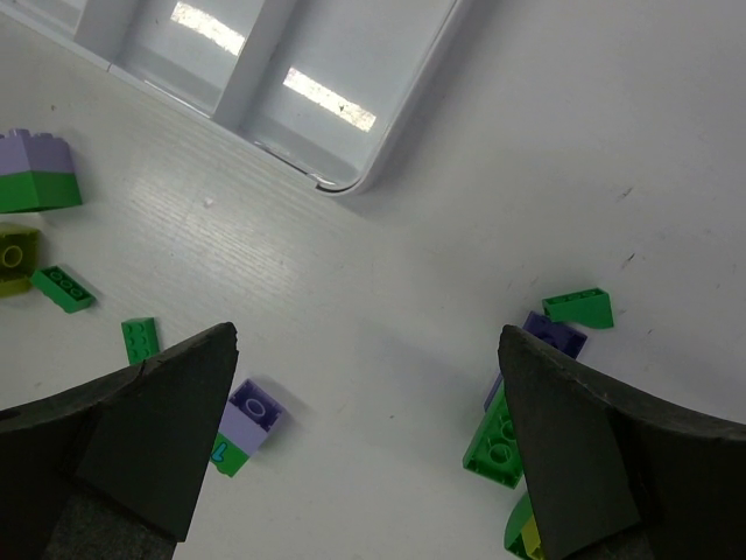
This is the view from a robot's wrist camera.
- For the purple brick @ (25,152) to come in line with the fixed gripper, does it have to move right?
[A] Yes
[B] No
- A
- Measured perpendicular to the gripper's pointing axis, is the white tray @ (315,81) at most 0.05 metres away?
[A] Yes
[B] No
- A
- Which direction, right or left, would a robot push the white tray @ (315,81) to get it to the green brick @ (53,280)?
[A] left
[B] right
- A
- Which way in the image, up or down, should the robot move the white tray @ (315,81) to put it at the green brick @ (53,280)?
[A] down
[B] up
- A
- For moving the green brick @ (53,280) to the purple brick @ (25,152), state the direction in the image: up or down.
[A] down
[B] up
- B
